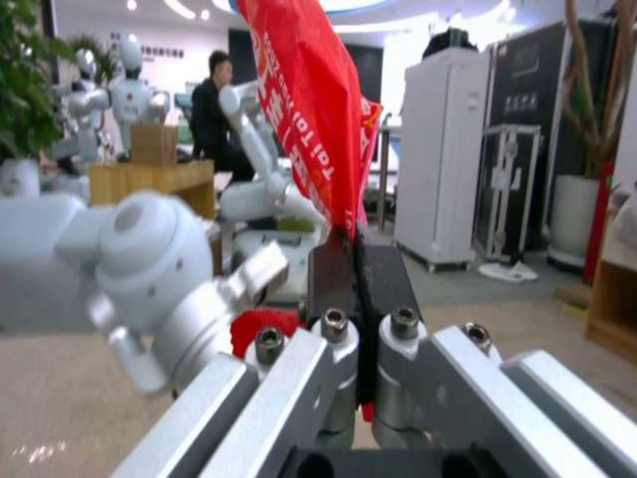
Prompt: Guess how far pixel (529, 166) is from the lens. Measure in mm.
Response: About 2209 millimetres.

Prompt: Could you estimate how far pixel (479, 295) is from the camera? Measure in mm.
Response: About 1782 millimetres.

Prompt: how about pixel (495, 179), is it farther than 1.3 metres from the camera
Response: Yes.

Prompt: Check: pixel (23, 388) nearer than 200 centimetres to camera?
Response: Yes.

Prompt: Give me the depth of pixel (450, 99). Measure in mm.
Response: About 1918 millimetres.

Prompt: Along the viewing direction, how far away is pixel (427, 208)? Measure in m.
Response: About 2.114 metres.

